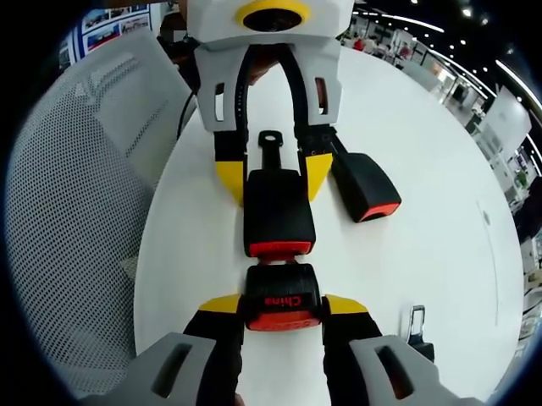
Next, the distance between the surface at (207, 310) and the surface at (290, 352).
A. 148 mm B. 48 mm C. 85 mm D. 259 mm
C. 85 mm

How far apart, point to point, are the surface at (260, 264) and the surface at (315, 250)?
A. 24 mm B. 111 mm C. 52 mm D. 11 mm
C. 52 mm

Let me know whether the surface at (260, 264) is farther from the camera than 300 mm.
A. Yes B. No
B. No

What's the z-distance of the surface at (290, 352) from the camera?
A. 112 mm B. 334 mm C. 194 mm D. 577 mm
A. 112 mm

